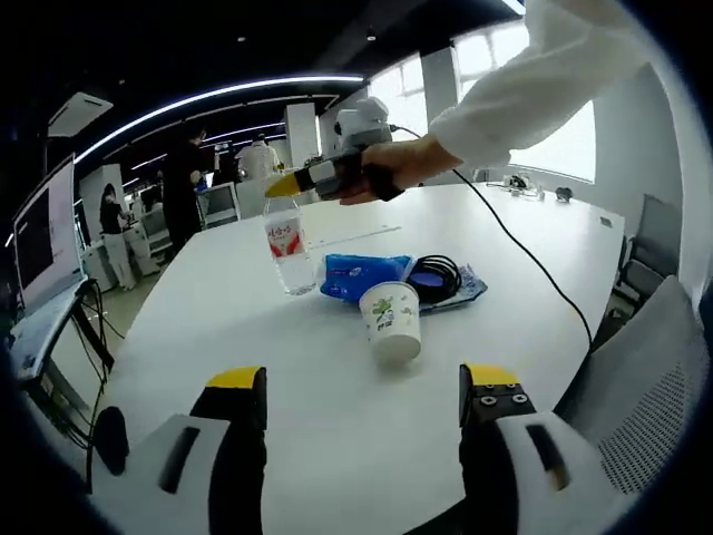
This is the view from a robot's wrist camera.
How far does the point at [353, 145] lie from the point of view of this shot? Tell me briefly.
Roughly 27.6 centimeters.
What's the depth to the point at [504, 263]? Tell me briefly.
43.0 centimeters or so.
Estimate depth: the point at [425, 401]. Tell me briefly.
Roughly 19.8 centimeters from the viewpoint.
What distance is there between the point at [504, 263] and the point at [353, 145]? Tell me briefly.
I get 37.6 centimeters.
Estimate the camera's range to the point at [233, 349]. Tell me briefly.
The point at [233, 349] sits about 27.7 centimeters away.
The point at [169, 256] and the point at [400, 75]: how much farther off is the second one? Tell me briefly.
Looks like 69.3 centimeters.
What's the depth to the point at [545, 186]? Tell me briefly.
It's 169.5 centimeters away.
